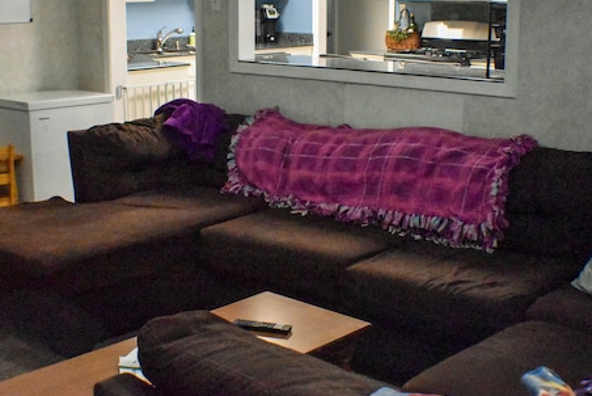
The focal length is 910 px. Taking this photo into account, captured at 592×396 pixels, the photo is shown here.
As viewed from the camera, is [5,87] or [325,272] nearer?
[325,272]

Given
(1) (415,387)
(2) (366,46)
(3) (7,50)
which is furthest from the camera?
(2) (366,46)

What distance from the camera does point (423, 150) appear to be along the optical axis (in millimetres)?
3759

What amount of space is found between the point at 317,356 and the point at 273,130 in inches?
73.8

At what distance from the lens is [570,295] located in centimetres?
297

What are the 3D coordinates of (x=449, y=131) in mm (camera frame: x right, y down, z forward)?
(661, -284, 3892)

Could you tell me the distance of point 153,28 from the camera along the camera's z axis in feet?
25.9

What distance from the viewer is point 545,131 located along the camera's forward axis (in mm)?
3738

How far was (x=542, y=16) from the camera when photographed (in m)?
3.68

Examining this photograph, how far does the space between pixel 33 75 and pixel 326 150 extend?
2.53 meters

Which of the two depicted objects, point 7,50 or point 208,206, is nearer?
point 208,206

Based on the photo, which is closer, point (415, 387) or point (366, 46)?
point (415, 387)

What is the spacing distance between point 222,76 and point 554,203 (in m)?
2.26

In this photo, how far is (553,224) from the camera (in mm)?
3368

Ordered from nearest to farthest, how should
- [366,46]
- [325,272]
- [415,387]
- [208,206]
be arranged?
[415,387] → [325,272] → [208,206] → [366,46]

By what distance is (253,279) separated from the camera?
12.2ft

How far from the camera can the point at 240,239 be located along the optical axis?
3.71 metres

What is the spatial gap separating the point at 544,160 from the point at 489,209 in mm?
282

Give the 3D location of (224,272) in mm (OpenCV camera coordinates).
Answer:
(-298, 309, 3805)

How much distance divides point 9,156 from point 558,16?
9.92 ft

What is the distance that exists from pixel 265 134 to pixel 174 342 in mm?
2797

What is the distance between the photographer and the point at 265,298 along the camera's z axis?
3.12 m

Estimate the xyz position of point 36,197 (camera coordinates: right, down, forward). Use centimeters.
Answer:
(-152, 0, 534)
